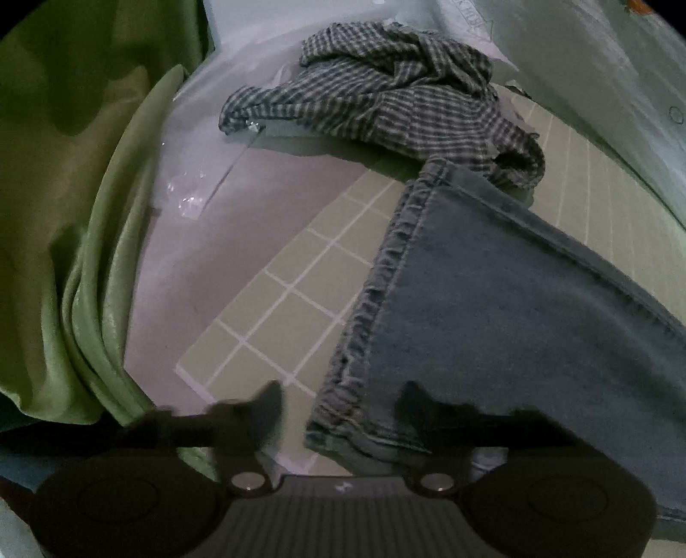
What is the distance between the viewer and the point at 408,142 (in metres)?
0.219

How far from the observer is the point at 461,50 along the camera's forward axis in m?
0.222

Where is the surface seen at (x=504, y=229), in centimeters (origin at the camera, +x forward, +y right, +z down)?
(21.4, 11.6, -5.9)

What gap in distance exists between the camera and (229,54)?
0.262 metres

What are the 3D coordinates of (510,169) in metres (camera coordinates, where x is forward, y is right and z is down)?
(0.243, 0.146, -0.126)

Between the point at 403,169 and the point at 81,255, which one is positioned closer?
the point at 81,255

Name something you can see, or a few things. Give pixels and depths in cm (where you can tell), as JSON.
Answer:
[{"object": "green checked sheet", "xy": [275, 309], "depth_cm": 18.7}, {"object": "crumpled blue-and-white checked shirt", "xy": [386, 95], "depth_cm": 21.6}, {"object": "green curtain", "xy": [77, 172]}]

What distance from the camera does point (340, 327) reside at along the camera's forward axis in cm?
18.5

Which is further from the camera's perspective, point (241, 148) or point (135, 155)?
point (241, 148)

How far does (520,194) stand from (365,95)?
17.2 cm

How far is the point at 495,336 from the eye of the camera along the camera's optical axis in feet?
0.586

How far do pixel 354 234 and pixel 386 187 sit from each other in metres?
0.058

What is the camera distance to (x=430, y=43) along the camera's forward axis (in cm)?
21.1

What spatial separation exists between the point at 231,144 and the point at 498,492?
12.30 inches

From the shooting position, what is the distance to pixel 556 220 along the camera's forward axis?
0.254 metres

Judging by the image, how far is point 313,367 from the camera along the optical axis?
0.173 m

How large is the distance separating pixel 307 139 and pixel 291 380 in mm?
218

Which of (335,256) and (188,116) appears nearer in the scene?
(335,256)
